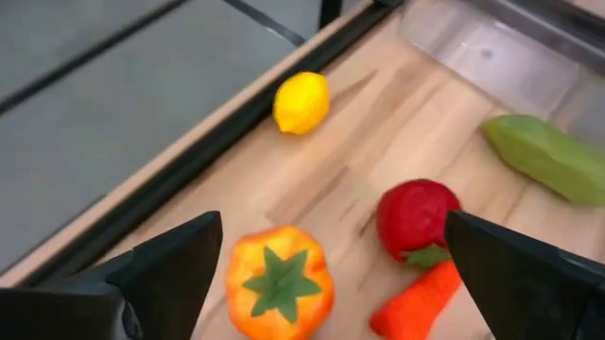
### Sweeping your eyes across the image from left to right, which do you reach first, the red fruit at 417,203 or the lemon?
The lemon.

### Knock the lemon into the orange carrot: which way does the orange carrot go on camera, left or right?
Right.

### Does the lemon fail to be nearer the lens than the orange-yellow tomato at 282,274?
Yes.

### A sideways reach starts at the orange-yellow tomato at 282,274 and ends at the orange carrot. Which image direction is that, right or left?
Right.

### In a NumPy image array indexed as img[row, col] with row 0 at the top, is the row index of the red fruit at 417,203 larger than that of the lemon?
Yes.

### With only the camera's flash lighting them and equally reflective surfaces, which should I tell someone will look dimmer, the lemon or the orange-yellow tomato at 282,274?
The lemon.

